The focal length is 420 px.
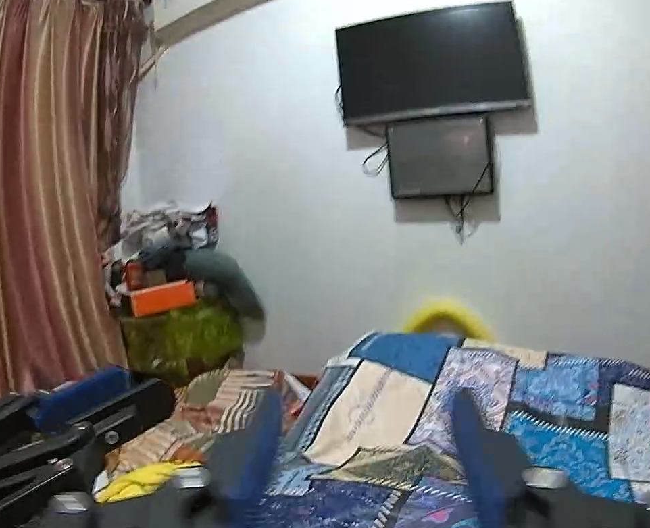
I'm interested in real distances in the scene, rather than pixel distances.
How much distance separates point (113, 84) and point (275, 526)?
239.3cm

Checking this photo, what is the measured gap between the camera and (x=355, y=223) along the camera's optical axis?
174.8 centimetres

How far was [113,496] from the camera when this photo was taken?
0.574m

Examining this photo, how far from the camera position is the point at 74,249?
179.9cm

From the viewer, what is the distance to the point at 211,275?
1829 mm

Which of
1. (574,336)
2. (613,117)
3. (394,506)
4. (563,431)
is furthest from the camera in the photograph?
(574,336)

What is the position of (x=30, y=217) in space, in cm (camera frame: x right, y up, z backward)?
(-142.3, 25.2, -163.6)

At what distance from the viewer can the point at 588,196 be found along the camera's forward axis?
1.296 metres

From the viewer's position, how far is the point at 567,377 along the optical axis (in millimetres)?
770

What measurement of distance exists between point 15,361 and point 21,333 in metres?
0.134

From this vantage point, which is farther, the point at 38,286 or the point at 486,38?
the point at 38,286

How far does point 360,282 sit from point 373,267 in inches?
3.59

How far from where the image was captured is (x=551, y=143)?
1329mm

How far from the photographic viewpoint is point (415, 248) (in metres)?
1.649

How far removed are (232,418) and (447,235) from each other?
3.390 feet

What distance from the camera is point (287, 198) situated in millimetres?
1875

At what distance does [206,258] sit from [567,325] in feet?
5.085

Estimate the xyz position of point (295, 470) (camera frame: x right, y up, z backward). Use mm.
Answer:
(-52, -325, -602)

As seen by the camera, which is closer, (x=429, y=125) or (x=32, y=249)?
(x=429, y=125)

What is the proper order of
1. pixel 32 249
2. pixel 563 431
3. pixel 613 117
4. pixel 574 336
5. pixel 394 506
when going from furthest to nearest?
1. pixel 32 249
2. pixel 574 336
3. pixel 613 117
4. pixel 563 431
5. pixel 394 506

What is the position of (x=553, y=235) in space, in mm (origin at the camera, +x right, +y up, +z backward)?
(843, 119, -1385)

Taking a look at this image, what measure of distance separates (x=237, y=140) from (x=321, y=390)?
1.459m

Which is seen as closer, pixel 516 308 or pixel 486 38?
pixel 486 38
